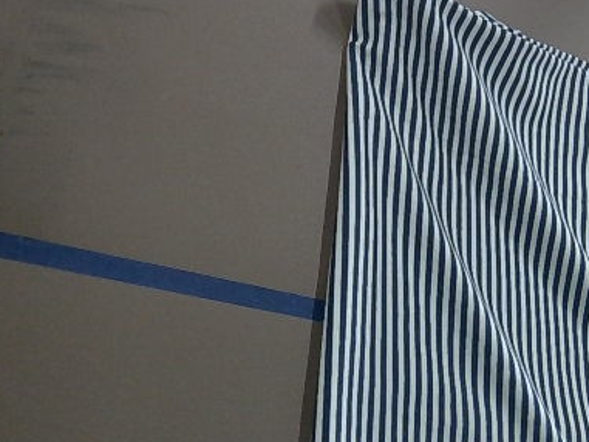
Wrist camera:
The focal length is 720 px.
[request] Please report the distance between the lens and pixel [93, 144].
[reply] about 315 mm
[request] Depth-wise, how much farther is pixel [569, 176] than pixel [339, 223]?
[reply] about 57 mm
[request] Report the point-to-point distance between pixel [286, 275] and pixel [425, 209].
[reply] about 82 mm
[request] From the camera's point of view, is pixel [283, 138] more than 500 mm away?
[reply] no
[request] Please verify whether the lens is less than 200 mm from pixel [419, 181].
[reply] no
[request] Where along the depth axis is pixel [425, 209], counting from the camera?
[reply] about 363 mm
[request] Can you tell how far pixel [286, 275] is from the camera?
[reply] about 334 mm
